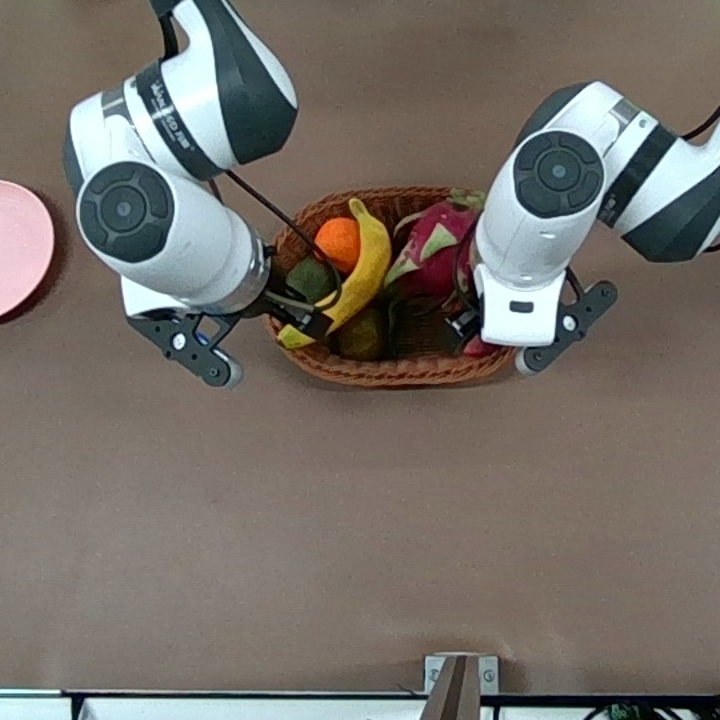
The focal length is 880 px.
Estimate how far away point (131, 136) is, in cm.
64.1
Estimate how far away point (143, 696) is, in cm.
96.9
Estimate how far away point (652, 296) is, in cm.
111.1
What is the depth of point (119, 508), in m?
1.03
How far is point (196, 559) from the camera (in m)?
1.01
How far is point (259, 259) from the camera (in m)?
0.73
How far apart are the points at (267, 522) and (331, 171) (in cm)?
45.5
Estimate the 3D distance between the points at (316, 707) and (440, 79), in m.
0.80
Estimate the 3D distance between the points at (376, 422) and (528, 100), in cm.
48.4
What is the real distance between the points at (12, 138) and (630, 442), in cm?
91.8
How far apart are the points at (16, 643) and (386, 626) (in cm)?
41.5
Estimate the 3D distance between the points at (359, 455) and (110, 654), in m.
0.35
